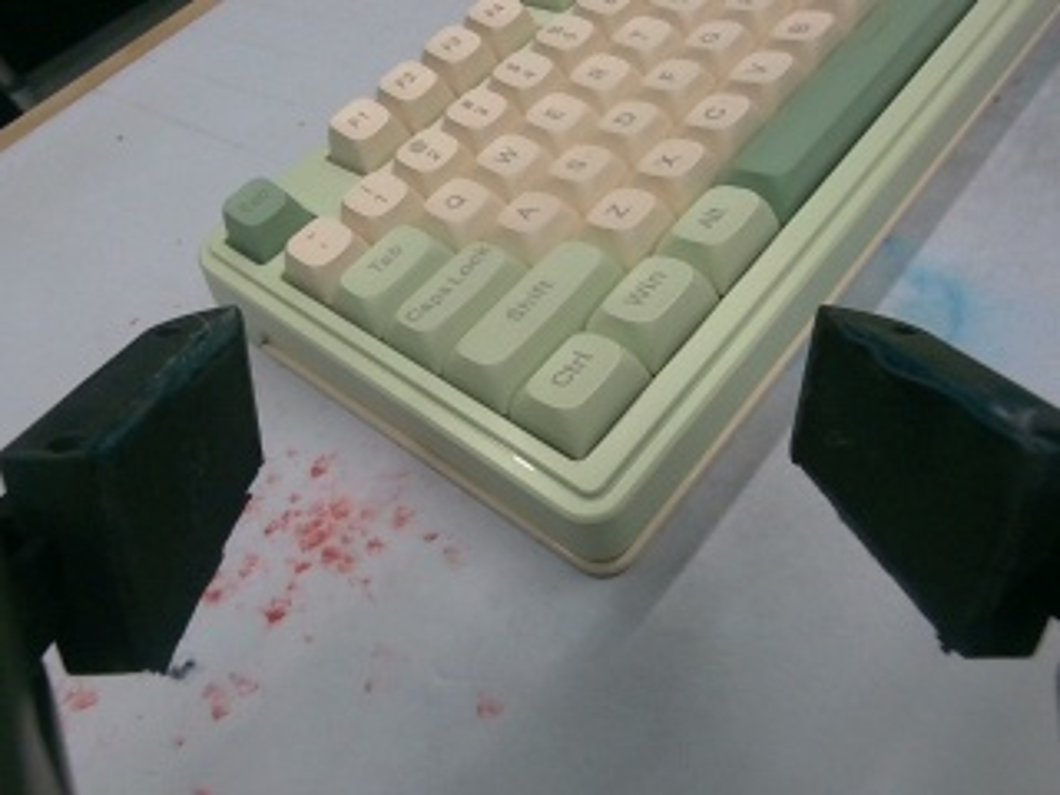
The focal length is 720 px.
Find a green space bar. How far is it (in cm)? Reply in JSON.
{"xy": [790, 157], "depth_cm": 15.3}
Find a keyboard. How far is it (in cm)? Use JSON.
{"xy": [534, 266], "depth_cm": 15.4}
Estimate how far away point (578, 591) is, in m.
0.14
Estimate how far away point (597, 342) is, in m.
0.14
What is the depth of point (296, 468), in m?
0.18
